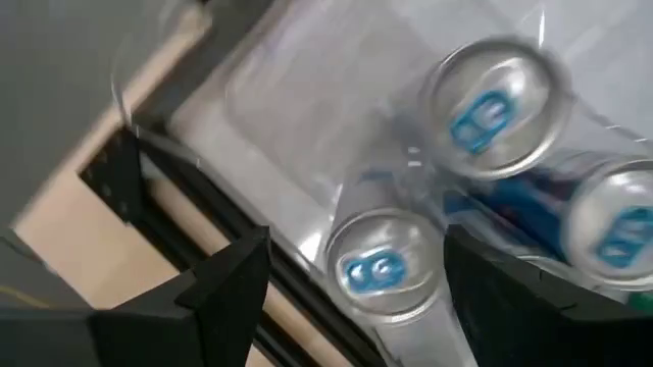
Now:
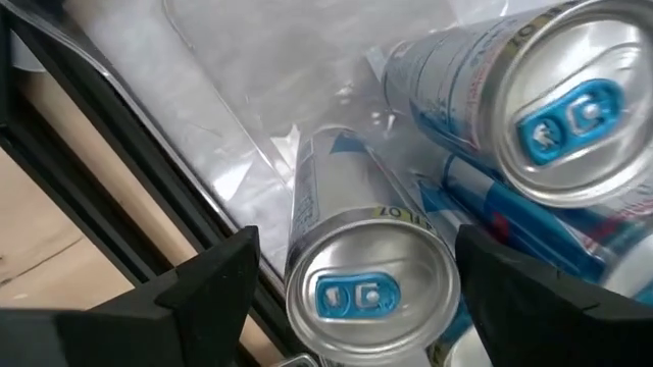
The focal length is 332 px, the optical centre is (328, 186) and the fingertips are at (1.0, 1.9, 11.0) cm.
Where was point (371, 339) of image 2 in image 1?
[397, 305]
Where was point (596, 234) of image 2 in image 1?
[559, 194]
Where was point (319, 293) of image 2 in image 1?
[348, 271]
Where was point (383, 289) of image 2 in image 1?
[392, 263]
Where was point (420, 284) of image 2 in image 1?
[421, 256]
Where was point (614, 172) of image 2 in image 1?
[537, 146]
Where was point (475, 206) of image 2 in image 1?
[487, 204]
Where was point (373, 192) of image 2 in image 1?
[380, 199]
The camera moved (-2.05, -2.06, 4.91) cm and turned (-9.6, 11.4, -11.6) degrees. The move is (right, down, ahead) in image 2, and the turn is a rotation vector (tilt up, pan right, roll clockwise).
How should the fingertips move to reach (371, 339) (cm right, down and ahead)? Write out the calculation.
In image 1: (397, 305)
Lens distortion: small
Without the rotation = (397, 305) rotated by (9.6, -11.4, 11.6) degrees = (310, 248)
Disparity in y = 248 - 339 = -91 px
Pixels from centre = 248 - 186 = 62 px
Depth = (focal length × move down - pixels from centre × move ahead) / disparity = (332 × (-2.06) - 62 × 4.91) / (-91) = (-683.92 - 304.42) / (-91) = -988.34 / (-91) = 10.9 cm
Right of the camera = (x - centre x) × depth / focal length = (371 - 328) × 10.9 / 332 = 1.4 cm
Down from the camera = (y - centre y) × depth / focal length = (339 - 186) × 10.9 / 332 = 5.0 cm
Offset = (right, down, depth) - fingertips = (1.4, 5.0, 10.9) - (1.0, 1.9, 11.0) = (0.4, 3.1, -0.1) cm
Between the fingers? no
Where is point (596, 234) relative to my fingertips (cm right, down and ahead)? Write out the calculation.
In image 1: (559, 194)
Lens distortion: small
Without the rotation = (559, 194) rotated by (9.6, -11.4, 11.6) degrees = (472, 176)
Disparity in x = 472 - 596 = -124 px
Pixels from centre = 472 - 328 = 144 px
Depth = (focal length × move right - pixels from centre × move ahead) / disparity = (332 × (-2.05) - 144 × 4.91) / (-124) = (-680.6 - 707.04) / (-124) = -1387.64 / (-124) = 11.2 cm
Right of the camera ≈ 9.2 cm
Down from the camera ≈ 1.6 cm
Offset = (right, down, depth) - fingertips = (9.2, 1.6, 11.2) - (1.0, 1.9, 11.0) = (8.2, -0.3, 0.2) cm
Between the fingers? no
